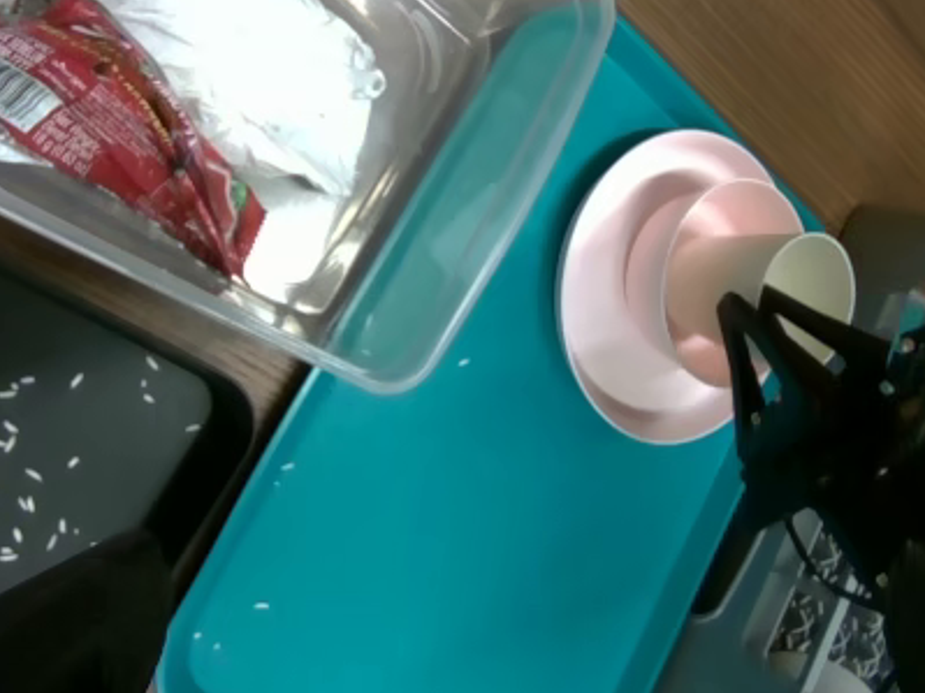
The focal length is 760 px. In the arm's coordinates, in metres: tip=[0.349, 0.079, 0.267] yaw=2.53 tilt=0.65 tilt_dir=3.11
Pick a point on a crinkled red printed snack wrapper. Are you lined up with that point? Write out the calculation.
Crinkled red printed snack wrapper: at (35, 68)
Spot straight below the gripper: (191, 315)
Error right in the image ≈ -0.052 m
Error up in the image ≈ 0.091 m
Image right, in the arm's axes = (cos(yaw), sin(yaw)) = (cos(2.53), sin(2.53)) = (-0.819, 0.574)
Image up, in the arm's axes = (-sin(yaw), cos(yaw)) = (-0.574, -0.819)
Move = error right × image right + error up × image up = -0.052 × (-0.819, 0.574) + 0.091 × (-0.574, -0.819) = (-0.010, -0.104) m
New position = tip + move = (0.349, 0.079) + (-0.010, -0.104) = (0.339, -0.025) m
Length of the move = √((-0.010)² + (-0.104)²) = 0.104 m
Lined up (within 0.02 m)? 0.104 ≥ 0.02, so no
